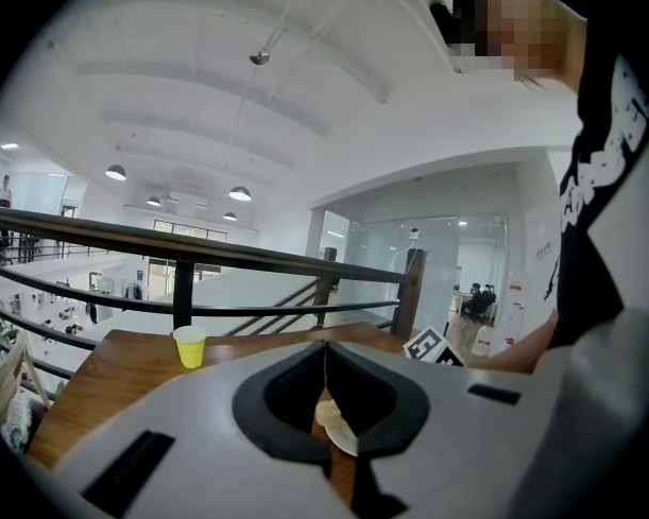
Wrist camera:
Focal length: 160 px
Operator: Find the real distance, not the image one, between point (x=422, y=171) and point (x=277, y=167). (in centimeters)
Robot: ~381 cm
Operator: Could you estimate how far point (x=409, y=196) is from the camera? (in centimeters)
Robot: ~323 cm
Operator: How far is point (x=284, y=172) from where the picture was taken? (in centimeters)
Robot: ~424 cm
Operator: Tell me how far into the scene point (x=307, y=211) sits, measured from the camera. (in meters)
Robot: ~3.72 m
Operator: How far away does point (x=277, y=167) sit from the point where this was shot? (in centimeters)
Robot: ~402 cm
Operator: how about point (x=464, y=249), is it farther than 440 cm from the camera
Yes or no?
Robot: no
